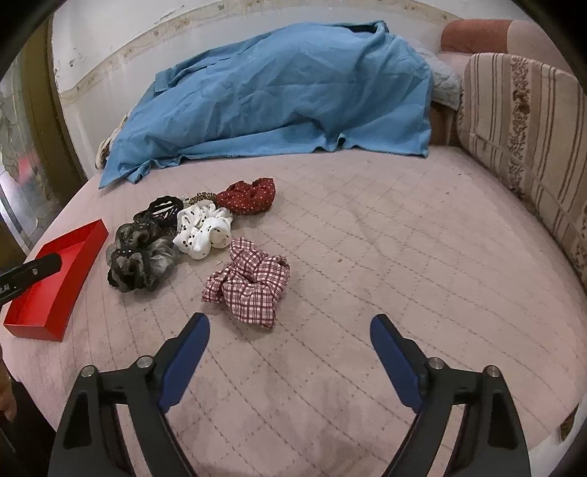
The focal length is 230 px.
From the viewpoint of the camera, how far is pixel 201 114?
1.517 feet

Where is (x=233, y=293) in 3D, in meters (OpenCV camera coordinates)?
(-0.046, 0.033, 0.178)

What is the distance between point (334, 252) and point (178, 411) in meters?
0.22

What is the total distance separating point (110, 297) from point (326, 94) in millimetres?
569

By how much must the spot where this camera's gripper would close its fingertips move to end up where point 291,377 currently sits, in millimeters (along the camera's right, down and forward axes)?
(0, 57, 24)

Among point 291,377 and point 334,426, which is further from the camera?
point 291,377

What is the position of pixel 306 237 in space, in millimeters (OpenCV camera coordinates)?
(20, -19, 267)

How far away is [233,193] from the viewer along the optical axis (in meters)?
0.29

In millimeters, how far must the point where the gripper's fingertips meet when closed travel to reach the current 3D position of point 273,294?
54

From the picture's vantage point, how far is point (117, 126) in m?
0.74

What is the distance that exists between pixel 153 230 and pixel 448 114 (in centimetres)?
77.2

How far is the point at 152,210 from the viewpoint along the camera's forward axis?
0.891ft

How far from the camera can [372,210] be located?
294mm

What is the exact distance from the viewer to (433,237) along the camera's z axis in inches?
9.55

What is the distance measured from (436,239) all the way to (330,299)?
0.535ft

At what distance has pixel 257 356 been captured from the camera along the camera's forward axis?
0.551 feet

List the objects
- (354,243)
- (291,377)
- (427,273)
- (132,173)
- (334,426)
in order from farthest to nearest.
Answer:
(132,173) > (354,243) > (427,273) > (291,377) > (334,426)

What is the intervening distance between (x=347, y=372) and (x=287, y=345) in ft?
0.18

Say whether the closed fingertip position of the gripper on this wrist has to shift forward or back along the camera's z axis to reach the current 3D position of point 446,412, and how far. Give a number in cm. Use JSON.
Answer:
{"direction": "back", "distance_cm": 8.7}

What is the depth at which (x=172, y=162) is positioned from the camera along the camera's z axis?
53.9cm

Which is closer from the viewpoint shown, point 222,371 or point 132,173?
point 222,371

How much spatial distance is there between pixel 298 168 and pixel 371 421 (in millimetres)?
400

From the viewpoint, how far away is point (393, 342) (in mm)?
81

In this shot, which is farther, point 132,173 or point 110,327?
point 132,173

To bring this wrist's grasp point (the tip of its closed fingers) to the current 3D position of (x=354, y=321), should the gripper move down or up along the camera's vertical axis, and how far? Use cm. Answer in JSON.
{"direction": "down", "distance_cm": 2.3}

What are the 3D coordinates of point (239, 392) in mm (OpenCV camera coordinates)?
(-38, 106, 145)

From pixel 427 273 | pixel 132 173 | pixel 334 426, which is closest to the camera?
pixel 334 426
